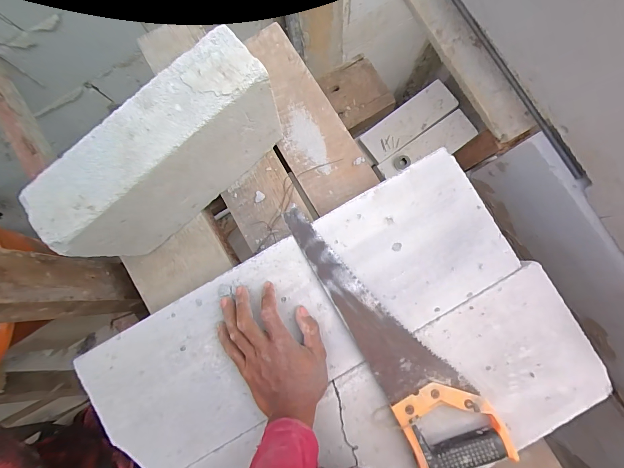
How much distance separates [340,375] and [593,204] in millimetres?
413

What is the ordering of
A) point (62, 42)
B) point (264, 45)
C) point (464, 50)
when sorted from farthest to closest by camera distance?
point (62, 42)
point (264, 45)
point (464, 50)

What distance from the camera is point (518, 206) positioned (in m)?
0.56

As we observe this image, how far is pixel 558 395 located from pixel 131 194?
585 millimetres

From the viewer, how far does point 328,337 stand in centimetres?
43.9

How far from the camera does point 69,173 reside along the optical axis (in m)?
0.34

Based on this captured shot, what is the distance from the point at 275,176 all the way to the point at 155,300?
280mm

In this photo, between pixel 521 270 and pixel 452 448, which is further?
pixel 521 270

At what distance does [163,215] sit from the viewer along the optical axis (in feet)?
1.48

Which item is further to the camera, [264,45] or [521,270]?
[264,45]

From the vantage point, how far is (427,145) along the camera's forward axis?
188.0 cm

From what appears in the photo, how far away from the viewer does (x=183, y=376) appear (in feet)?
1.41

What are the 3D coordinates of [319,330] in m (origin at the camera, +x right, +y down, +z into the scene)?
(0.010, 0.130, 0.433)

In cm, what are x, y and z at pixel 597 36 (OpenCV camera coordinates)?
(29.3, -20.3, 33.2)

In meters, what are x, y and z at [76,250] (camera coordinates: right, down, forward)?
(-0.254, 0.017, 0.347)

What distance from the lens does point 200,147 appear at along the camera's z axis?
373mm

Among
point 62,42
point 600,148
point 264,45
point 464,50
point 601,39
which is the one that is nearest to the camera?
point 601,39

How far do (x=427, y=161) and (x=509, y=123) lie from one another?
158mm

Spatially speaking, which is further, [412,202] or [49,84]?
[49,84]

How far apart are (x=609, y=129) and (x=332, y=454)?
518mm

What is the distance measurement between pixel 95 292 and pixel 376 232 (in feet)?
1.39

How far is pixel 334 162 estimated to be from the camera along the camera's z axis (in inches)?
21.27

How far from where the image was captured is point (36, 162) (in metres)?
0.67
